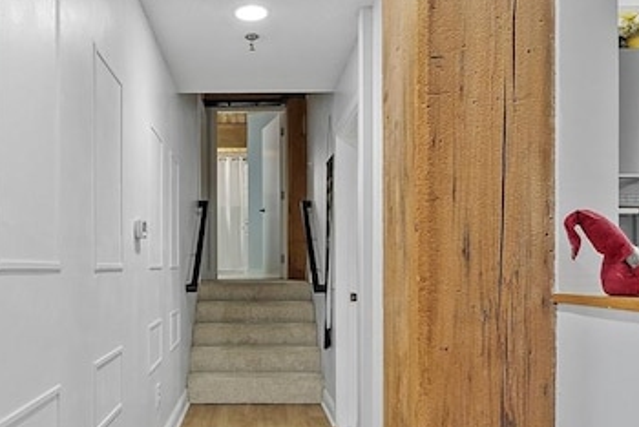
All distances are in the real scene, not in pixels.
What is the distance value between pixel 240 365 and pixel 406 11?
4515 millimetres

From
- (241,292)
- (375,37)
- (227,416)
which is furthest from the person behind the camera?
(241,292)

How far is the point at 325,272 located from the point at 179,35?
2.71 m

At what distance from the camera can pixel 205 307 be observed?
593 cm

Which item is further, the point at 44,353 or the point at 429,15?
the point at 44,353

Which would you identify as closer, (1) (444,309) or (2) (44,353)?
(1) (444,309)

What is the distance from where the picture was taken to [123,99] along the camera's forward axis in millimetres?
2766

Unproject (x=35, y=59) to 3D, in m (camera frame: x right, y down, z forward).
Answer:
(-0.69, -0.38, 1.60)

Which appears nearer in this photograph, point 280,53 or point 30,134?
point 30,134

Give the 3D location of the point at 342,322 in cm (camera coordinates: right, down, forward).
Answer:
(16, 79, 486)

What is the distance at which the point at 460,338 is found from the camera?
43.4 inches

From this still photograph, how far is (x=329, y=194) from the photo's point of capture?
5.48m

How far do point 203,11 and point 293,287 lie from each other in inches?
131

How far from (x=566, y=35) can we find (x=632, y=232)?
122 cm

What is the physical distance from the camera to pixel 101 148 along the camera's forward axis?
230 cm

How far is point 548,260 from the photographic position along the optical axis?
3.70 ft

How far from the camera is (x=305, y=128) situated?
7.05 metres

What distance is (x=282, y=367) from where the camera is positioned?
5477 millimetres

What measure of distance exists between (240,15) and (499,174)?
8.40 ft

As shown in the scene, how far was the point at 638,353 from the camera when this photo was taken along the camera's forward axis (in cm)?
85

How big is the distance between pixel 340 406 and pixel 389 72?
3.58 metres

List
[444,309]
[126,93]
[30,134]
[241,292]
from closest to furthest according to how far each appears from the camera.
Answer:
[444,309], [30,134], [126,93], [241,292]

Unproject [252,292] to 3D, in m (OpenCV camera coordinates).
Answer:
(-0.63, 0.74, 6.16)
